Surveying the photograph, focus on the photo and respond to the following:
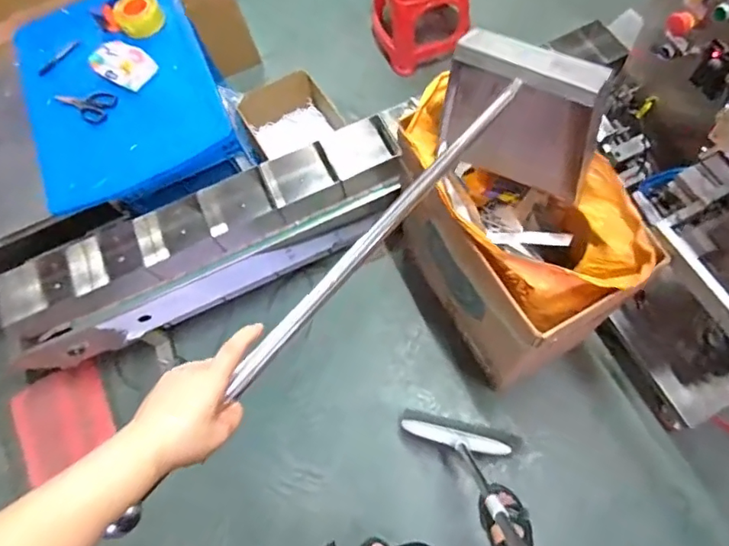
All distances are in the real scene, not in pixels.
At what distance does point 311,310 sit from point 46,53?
4.258ft

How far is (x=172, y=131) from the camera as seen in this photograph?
1.23 meters

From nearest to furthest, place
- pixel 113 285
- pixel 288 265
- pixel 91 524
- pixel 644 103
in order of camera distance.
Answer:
pixel 91 524 → pixel 644 103 → pixel 113 285 → pixel 288 265

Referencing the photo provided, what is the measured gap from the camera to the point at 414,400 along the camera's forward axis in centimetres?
134.8

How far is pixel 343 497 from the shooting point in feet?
4.22

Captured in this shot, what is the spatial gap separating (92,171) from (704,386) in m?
1.49

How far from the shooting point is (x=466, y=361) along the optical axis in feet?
4.41

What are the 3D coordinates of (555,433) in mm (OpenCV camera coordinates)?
(474, 392, 1292)

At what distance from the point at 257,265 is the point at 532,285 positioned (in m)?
0.70

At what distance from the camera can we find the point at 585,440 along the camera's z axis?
127.8cm

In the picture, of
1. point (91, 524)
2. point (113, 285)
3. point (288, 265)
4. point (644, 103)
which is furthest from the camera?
point (288, 265)

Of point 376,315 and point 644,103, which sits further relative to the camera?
point 376,315

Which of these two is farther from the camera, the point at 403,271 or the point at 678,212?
the point at 403,271

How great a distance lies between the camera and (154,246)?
1.26 m

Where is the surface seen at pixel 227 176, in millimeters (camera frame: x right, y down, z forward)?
(-337, -245, 1294)

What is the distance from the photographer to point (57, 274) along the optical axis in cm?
122.1

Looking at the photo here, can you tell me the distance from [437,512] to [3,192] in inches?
60.33

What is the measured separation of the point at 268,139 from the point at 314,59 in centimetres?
42.3

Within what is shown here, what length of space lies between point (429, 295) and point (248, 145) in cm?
71.6

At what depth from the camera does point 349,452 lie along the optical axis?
4.360 feet

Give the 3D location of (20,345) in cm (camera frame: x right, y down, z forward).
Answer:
(-75.3, 15.5, 119.3)

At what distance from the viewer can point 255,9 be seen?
1.80 metres

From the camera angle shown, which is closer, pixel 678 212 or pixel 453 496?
pixel 678 212
